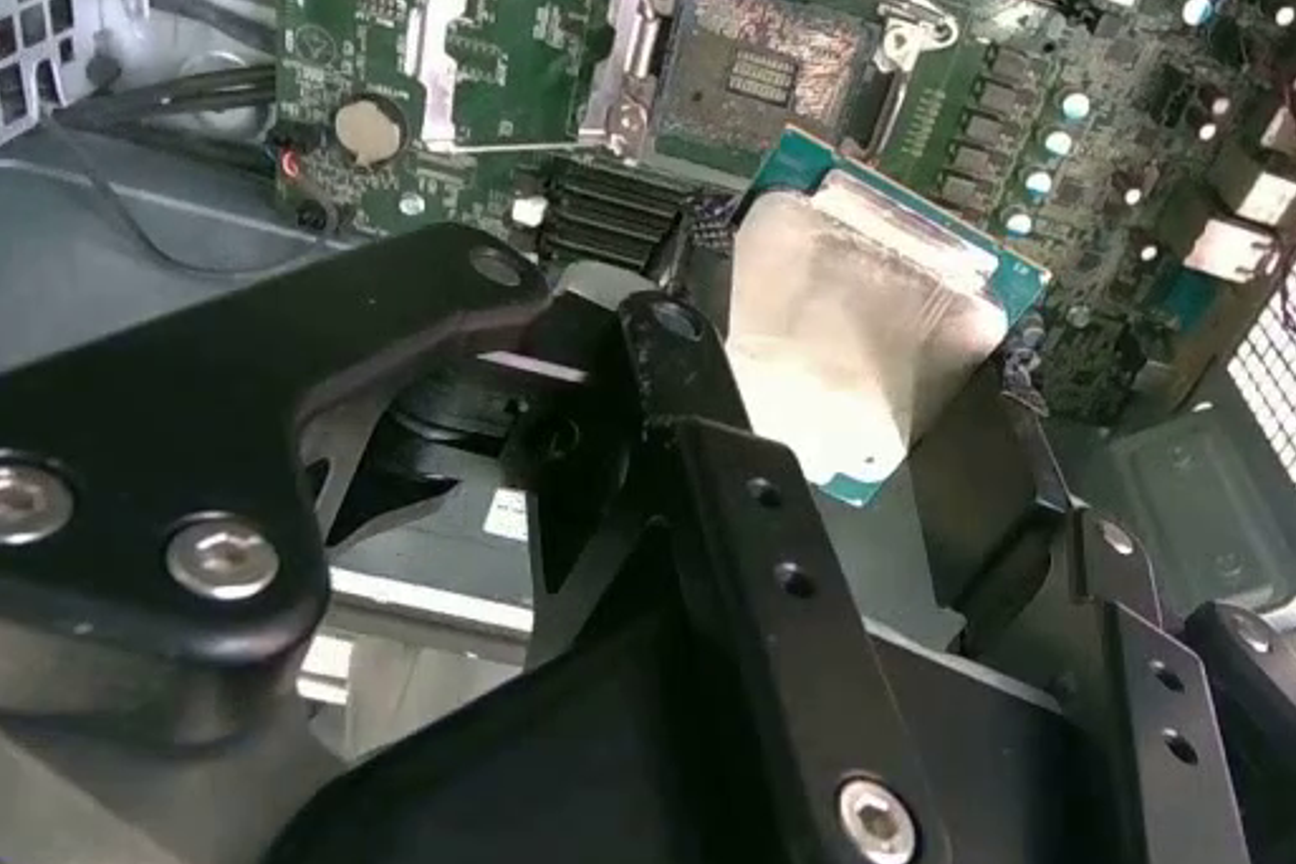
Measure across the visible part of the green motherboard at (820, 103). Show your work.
True size ≈ 29.8 cm
Opposite edges: (281, 103), (1254, 103)
Size in pixels = 1254 - 281 = 973 px
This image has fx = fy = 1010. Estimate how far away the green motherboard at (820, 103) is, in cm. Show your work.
Depth = focal length · true size / size in pixels = 1010 · 29.8 / 973 = 30.9 cm
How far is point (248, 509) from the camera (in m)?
0.06
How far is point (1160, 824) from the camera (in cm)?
7.3
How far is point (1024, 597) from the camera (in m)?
0.12
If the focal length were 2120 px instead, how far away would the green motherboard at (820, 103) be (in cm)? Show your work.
Depth = focal length · true size / size in pixels = 2120 · 29.8 / 973 = 64.9 cm
